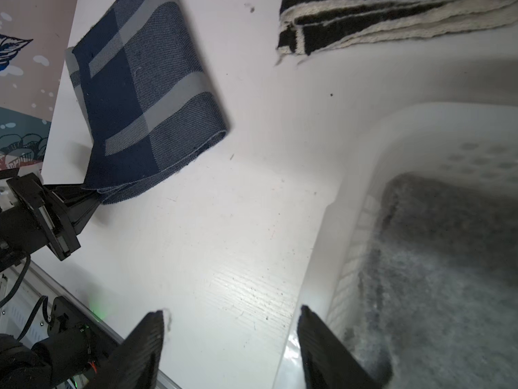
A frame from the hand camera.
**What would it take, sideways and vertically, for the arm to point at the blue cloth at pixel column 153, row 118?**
You'd go 106 mm left and 32 mm up.

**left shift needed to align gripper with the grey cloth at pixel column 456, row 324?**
no

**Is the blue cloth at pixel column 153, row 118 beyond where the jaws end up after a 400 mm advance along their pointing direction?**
no

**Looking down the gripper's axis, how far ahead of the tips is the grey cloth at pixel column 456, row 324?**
The grey cloth at pixel column 456, row 324: 37 mm.

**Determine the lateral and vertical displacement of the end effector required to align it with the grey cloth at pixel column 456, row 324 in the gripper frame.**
Move the gripper 149 mm right and 51 mm down.

